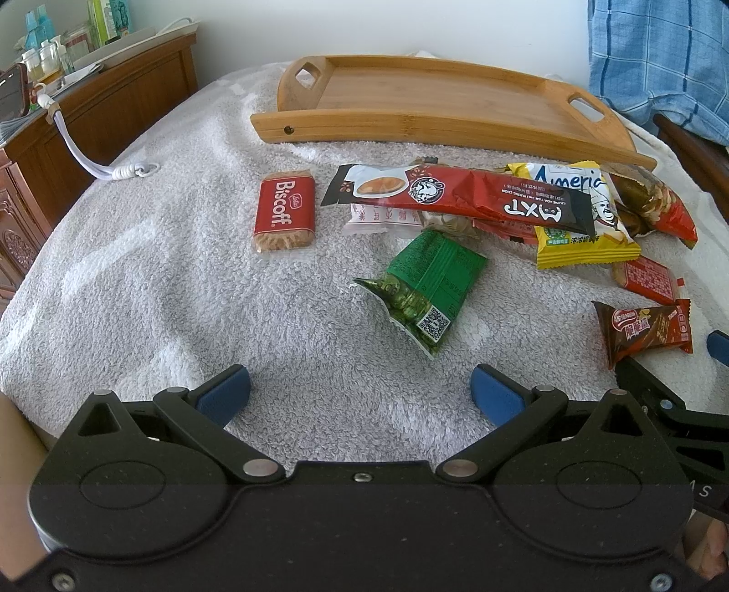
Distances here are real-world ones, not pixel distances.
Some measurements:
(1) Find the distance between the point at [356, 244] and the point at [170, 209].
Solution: 14.8 cm.
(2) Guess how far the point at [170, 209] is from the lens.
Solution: 22.2 cm.
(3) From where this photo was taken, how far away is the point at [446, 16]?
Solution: 49.3 cm.
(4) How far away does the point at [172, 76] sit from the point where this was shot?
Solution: 46.7 cm.
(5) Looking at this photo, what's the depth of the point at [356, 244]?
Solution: 19.3 cm.
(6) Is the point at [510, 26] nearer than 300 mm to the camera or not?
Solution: No.
